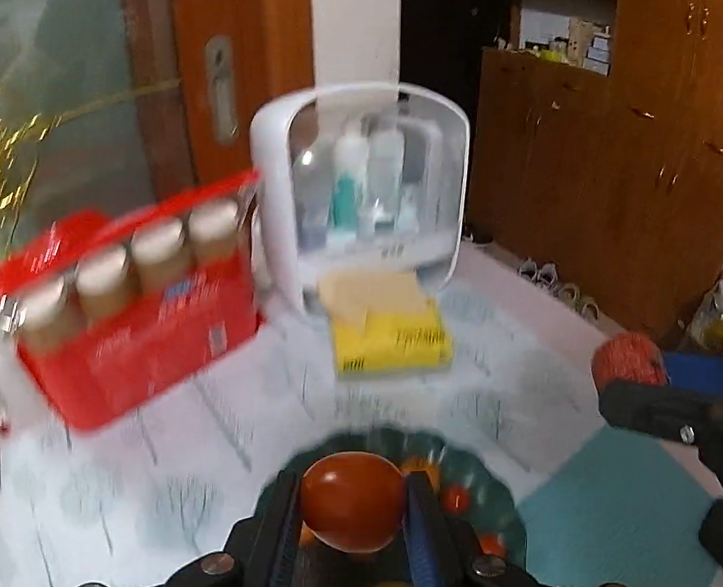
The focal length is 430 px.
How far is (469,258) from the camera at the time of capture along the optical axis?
2.372 feet

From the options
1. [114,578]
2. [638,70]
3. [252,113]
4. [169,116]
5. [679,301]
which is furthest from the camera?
[679,301]

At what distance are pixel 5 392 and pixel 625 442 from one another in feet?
2.513

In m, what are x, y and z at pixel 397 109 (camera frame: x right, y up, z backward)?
(0.049, 0.254, -0.550)

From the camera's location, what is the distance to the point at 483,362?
51.8 cm

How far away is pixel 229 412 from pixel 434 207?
360mm

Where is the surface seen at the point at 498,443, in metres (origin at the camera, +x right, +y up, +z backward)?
(0.147, -0.154, -0.417)

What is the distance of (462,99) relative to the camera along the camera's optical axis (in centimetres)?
205.5

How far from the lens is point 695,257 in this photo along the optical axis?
1.326m

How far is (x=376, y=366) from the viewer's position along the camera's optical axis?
470mm

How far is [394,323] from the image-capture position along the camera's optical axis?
1.563ft

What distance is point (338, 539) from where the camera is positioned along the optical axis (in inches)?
3.69

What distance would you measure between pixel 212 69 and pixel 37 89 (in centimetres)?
23.6

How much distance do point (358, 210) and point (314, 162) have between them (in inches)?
3.72

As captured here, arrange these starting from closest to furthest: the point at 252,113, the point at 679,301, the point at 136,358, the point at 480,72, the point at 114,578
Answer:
the point at 114,578
the point at 136,358
the point at 252,113
the point at 679,301
the point at 480,72

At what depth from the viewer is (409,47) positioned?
68.56 inches

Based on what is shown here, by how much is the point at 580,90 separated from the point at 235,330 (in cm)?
177.6

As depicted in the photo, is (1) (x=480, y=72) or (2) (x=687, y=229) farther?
(1) (x=480, y=72)

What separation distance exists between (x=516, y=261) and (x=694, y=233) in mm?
955

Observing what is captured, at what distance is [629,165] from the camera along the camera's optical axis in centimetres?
147.2

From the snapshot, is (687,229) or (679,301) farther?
(679,301)

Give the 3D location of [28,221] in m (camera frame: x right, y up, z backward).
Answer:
(-0.443, 0.123, -0.449)
